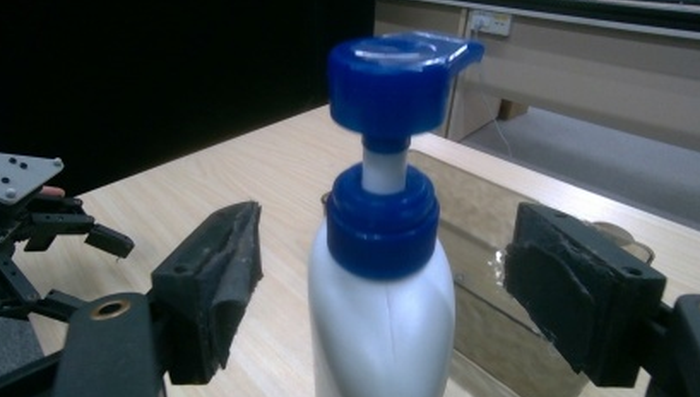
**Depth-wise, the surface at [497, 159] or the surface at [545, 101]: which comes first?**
The surface at [497, 159].

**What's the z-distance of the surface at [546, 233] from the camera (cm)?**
8.5 cm.

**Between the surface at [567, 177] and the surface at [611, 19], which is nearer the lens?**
The surface at [611, 19].

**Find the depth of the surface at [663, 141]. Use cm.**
126.5 cm.

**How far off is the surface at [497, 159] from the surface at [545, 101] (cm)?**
108.5 cm.

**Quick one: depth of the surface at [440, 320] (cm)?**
11.3 cm.

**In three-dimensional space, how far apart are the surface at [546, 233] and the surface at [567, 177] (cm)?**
183.8 cm.

